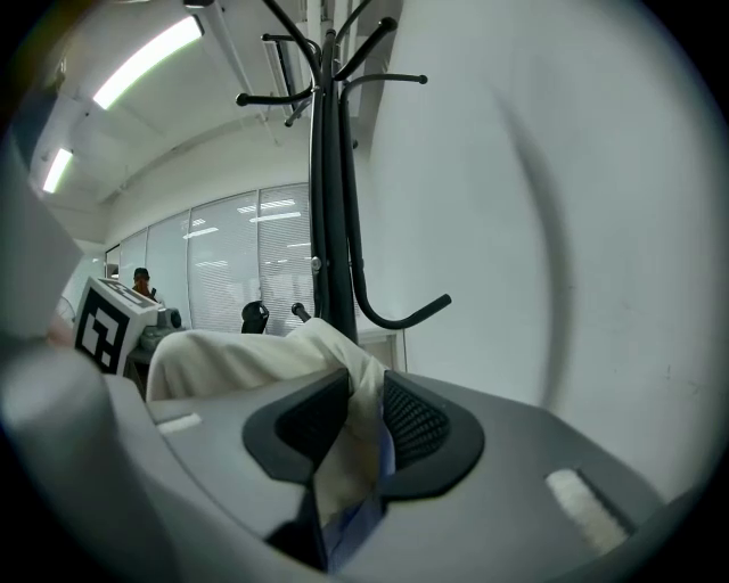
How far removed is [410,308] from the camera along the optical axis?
111.8 centimetres

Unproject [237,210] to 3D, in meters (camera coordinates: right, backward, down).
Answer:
(-1.619, -1.750, -0.989)

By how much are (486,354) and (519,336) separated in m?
0.147

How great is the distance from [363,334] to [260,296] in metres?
1.373

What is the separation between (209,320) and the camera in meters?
1.724

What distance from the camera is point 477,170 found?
39.0 cm

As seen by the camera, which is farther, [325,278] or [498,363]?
[498,363]

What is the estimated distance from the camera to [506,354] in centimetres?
36.9

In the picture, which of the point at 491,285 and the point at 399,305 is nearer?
the point at 491,285

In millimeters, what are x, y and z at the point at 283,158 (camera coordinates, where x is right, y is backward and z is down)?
(-1086, -1796, -1696)

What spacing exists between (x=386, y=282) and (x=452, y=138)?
1358 mm

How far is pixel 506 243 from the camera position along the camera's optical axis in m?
0.353

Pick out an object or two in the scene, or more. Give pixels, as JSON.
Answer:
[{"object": "garment", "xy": [228, 346]}]

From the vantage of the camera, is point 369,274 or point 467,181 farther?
point 369,274

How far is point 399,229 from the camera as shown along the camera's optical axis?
118.3 cm

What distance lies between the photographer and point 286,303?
1816 millimetres

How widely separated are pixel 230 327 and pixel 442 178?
8.028 ft

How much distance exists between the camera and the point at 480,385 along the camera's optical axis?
468 mm
